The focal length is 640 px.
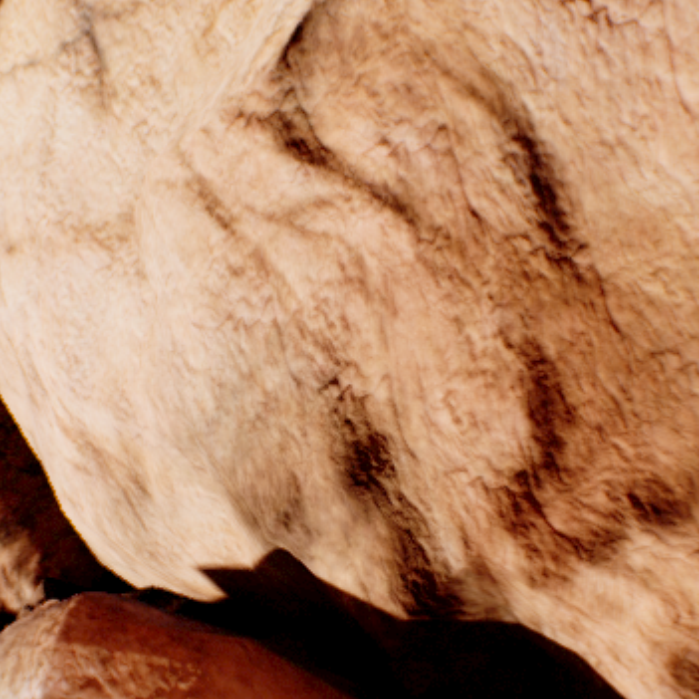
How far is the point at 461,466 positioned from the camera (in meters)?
3.34

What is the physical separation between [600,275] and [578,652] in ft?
6.73

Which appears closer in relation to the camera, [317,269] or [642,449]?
[642,449]

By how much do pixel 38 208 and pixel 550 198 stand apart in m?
4.65

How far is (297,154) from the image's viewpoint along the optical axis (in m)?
3.77

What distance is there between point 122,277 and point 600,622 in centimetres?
428

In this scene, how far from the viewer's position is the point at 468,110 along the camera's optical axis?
338cm

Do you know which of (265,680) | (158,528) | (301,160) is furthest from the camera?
(158,528)

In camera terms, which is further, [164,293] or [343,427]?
[164,293]

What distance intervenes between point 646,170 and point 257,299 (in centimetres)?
217

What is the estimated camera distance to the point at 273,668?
3.45 m

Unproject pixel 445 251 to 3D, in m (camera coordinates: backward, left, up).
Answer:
(-3.45, -0.49, 0.48)

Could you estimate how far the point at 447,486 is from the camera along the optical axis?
3.36 metres

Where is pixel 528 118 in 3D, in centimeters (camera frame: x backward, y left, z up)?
(-326, -84, 107)

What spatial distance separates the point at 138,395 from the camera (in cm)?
479

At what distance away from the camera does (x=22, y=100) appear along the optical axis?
6158 millimetres

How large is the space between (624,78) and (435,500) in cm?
214

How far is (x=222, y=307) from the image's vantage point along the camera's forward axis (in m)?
4.17

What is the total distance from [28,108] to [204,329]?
3.39m

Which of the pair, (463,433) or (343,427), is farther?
(343,427)

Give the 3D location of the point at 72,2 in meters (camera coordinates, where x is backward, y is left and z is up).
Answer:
(-5.78, 2.37, 2.88)

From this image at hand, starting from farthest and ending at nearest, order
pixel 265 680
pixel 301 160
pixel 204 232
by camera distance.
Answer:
pixel 204 232 → pixel 301 160 → pixel 265 680

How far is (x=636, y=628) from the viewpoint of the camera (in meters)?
3.12
